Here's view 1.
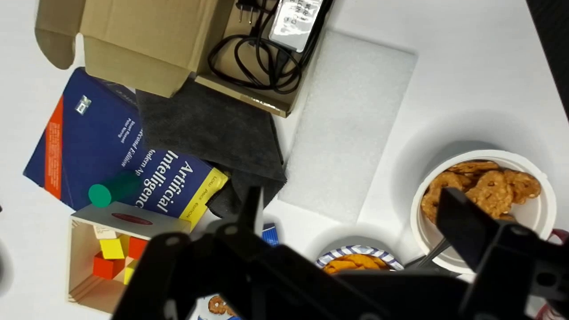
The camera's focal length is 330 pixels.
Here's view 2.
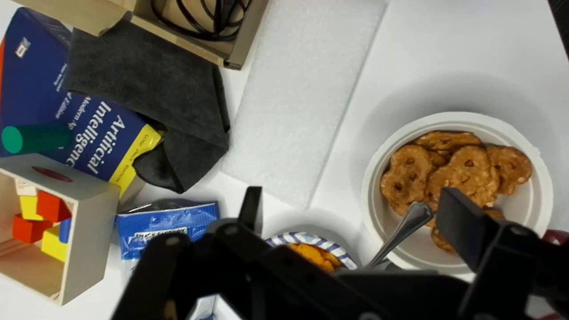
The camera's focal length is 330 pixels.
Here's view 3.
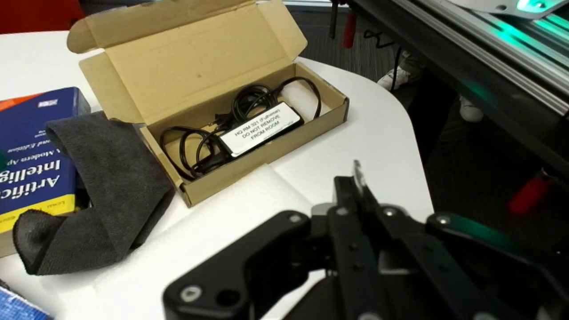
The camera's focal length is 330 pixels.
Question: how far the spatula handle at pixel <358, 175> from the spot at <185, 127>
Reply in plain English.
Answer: Roughly 35 centimetres in a straight line.

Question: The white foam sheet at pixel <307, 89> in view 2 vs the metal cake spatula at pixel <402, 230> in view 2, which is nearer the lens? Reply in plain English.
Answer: The metal cake spatula is closest.

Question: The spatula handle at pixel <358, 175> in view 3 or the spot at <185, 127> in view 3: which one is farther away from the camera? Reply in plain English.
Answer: The spot at <185, 127> in view 3.

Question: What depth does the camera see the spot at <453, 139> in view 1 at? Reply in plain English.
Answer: It's about 41 centimetres away.

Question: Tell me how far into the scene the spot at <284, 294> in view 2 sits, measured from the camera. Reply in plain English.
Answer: Close to 8 centimetres.

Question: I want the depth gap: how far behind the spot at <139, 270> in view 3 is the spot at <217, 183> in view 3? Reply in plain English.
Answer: 6 centimetres farther.

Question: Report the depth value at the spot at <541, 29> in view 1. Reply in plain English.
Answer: Roughly 37 centimetres from the viewpoint.

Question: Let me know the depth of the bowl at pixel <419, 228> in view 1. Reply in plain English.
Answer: I'd say 39 centimetres.

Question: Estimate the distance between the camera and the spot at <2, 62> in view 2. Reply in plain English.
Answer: The spot at <2, 62> in view 2 sits about 41 centimetres away.

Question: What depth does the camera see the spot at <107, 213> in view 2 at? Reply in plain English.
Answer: About 39 centimetres.

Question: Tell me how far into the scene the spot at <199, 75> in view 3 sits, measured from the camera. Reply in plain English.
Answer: That's 48 centimetres.

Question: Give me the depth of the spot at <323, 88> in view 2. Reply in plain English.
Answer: That's 35 centimetres.

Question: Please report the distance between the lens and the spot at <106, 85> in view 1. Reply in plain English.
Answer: Approximately 43 centimetres.

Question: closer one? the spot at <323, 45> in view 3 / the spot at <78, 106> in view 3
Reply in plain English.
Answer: The spot at <78, 106> in view 3 is nearer.

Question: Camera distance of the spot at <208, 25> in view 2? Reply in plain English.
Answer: It's roughly 37 centimetres from the lens.

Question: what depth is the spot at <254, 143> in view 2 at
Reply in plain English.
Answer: It's about 38 centimetres away.

